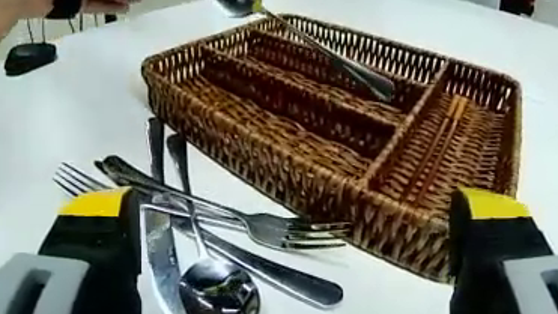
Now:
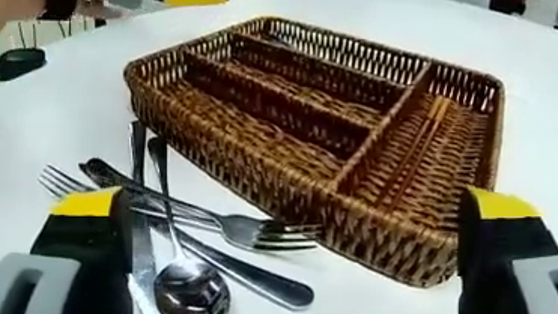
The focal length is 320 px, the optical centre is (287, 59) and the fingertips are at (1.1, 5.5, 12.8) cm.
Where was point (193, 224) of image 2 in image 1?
[217, 223]
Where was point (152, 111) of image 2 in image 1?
[172, 108]
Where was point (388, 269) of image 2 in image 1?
[415, 266]
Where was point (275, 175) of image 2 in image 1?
[304, 173]
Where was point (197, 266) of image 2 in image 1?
[225, 266]
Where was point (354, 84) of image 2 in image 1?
[373, 83]
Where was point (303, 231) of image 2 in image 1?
[330, 229]
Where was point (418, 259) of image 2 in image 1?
[446, 255]
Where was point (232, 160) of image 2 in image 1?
[257, 157]
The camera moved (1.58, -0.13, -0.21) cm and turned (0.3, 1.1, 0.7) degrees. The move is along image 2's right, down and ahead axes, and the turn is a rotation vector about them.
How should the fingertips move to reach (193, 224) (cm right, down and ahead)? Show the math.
Same point in image 1: (217, 223)
Lens distortion: too large to triangulate
Depth by eye: about 19.6 cm
Right of the camera: about -6.7 cm
Down from the camera: about 11.6 cm
From the fingertips = (right, down, depth) - fingertips = (-6.7, 11.6, 19.6) - (1.1, 5.5, 12.8) = (-7.8, 6.1, 6.8) cm
Would closing now pinch that exact spot? no
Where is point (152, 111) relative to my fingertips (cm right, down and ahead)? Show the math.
Same point in image 1: (172, 108)
Lens distortion: too large to triangulate
Depth by eye: about 28.2 cm
Right of the camera: about -12.9 cm
Down from the camera: about 5.0 cm
From the fingertips = (right, down, depth) - fingertips = (-12.9, 5.0, 28.2) - (1.1, 5.5, 12.8) = (-14.0, -0.5, 15.4) cm
Would closing now pinch that exact spot? no
